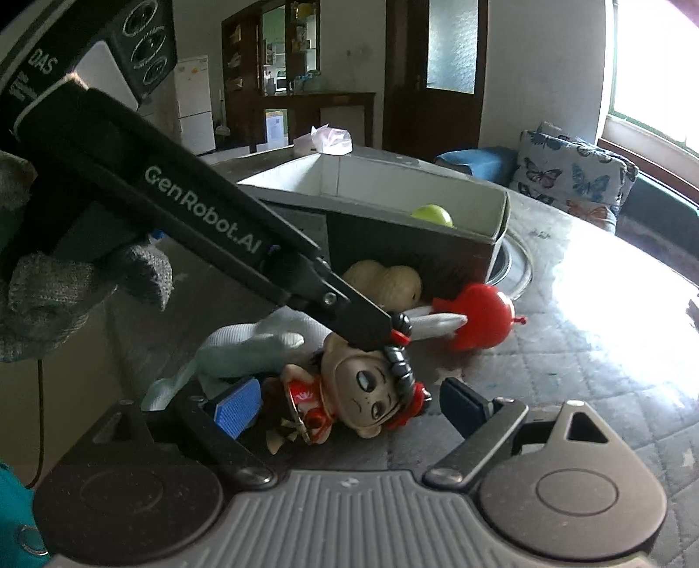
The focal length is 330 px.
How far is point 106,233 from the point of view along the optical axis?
0.286 feet

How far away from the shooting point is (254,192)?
1.012 feet

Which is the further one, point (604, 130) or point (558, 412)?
point (604, 130)

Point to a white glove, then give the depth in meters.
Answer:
[245, 350], 0.187 meters

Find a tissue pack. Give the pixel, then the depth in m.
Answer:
(323,140), 0.648 m

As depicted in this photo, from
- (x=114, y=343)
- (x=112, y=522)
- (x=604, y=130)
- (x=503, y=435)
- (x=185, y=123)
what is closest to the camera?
(x=112, y=522)

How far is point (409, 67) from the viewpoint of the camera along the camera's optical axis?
210.6cm

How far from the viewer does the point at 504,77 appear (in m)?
1.483

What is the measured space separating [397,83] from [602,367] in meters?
2.642

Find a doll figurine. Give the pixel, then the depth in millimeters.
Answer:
(363, 393), 158 millimeters

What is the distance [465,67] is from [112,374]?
273.6cm

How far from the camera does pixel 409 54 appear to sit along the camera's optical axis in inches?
80.04

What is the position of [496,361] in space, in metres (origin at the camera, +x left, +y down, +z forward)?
(-0.114, 0.045, 0.231)

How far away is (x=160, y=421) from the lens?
0.072 m

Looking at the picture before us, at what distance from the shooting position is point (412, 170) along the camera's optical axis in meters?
0.408

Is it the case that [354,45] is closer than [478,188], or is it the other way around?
[478,188]

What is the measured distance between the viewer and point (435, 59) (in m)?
2.022

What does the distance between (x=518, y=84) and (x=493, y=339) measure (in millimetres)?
2049

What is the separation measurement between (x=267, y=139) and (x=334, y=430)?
4.238m

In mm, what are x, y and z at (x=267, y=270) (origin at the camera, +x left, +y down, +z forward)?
(21, -8, 82)
